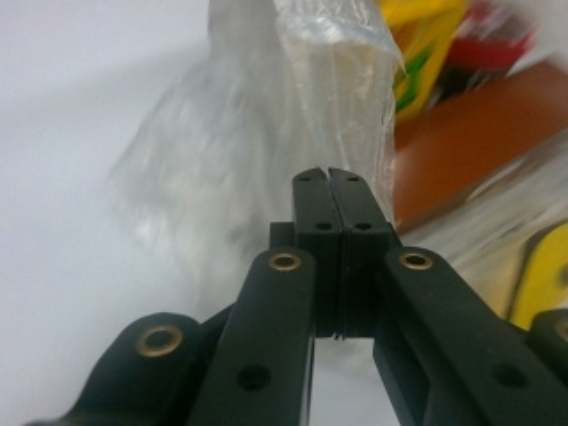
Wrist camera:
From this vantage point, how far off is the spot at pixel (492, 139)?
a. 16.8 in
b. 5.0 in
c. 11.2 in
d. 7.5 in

d. 7.5 in

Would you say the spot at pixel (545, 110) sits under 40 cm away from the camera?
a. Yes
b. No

a. Yes

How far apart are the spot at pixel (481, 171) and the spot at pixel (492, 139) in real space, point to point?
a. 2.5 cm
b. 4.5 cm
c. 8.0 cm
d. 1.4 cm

a. 2.5 cm

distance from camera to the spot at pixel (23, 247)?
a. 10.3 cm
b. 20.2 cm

b. 20.2 cm

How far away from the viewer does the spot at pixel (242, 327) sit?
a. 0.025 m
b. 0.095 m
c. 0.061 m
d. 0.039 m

c. 0.061 m

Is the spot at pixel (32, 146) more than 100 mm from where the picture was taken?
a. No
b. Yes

b. Yes

